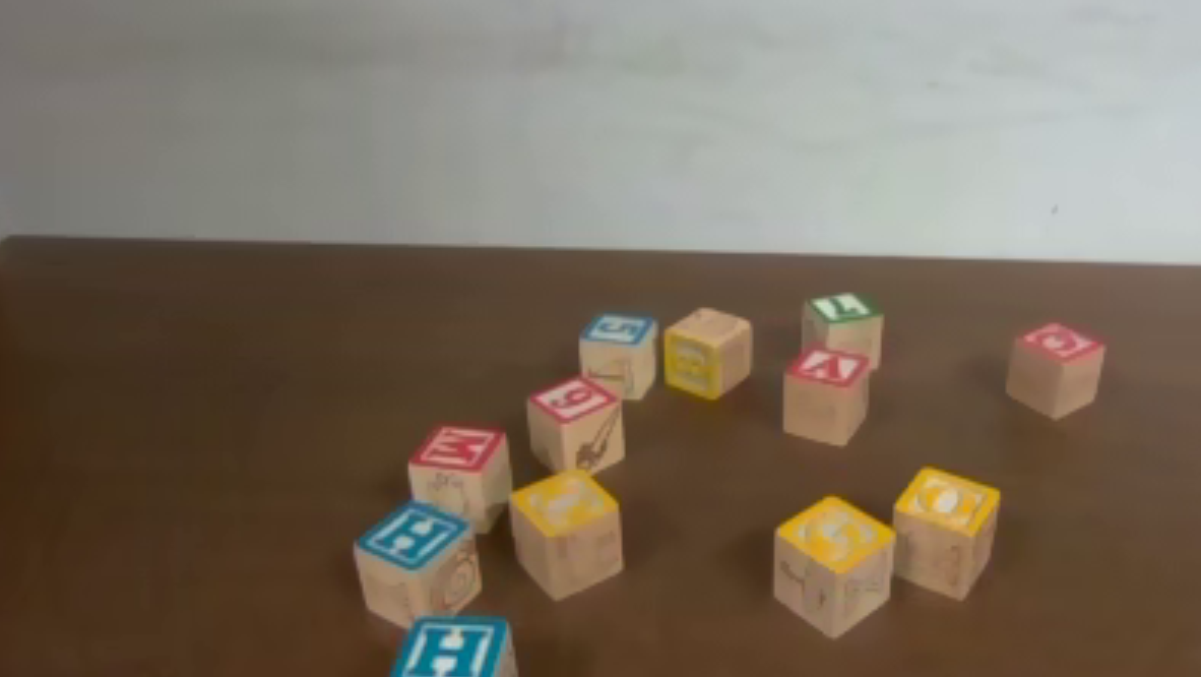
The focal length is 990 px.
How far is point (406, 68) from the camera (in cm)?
59.6
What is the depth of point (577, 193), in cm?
62.8
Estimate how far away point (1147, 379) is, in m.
0.49
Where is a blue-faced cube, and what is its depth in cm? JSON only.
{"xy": [419, 571], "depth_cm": 33.3}
